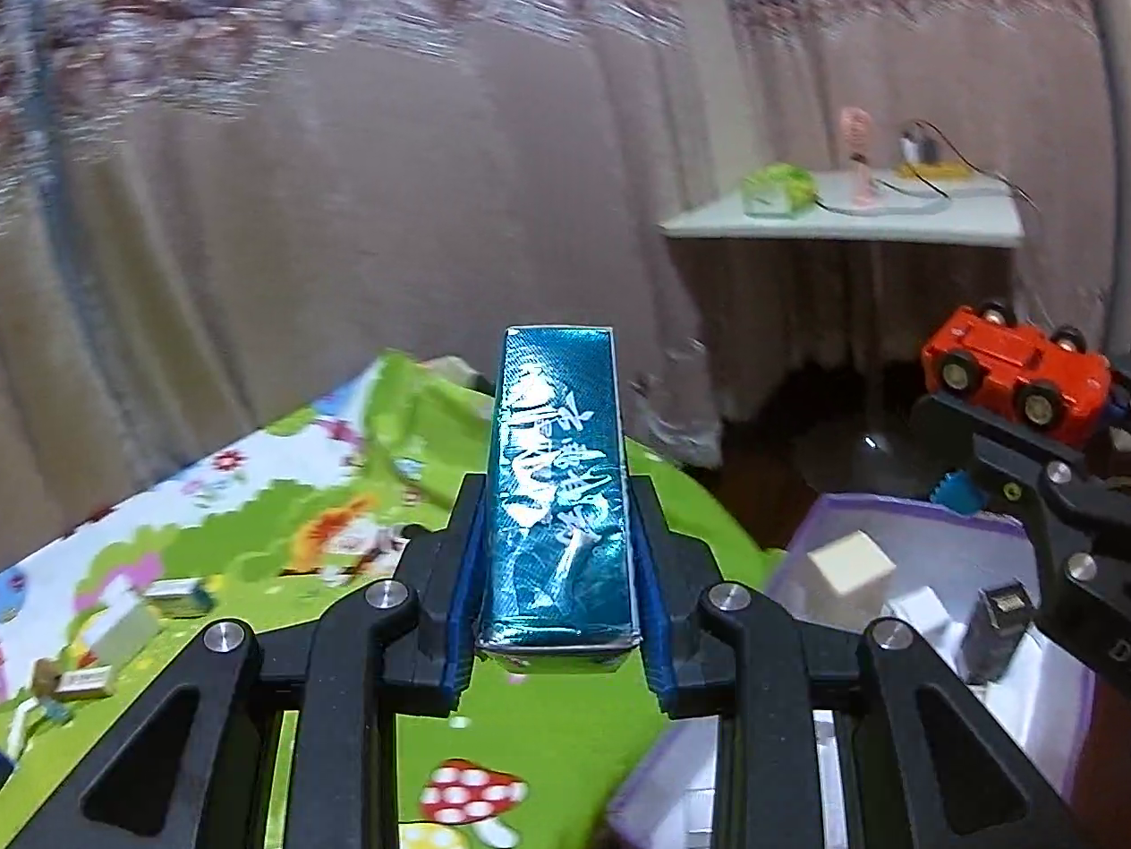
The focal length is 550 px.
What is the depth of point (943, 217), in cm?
73.9
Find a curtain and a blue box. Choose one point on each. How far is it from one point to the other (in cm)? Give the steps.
Curtain: pixel (385, 85), depth: about 67.6 cm
Blue box: pixel (559, 497), depth: about 9.6 cm
Gap across the image: about 44.8 cm
Depth gap = 67.6 - 9.6 = 58.0 cm
Total distance = sqrt(gap across the image^2 + depth gap^2) = sqrt(44.8^2 + 58.0^2) = 73.3 cm
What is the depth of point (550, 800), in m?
0.228
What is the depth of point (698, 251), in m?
1.162
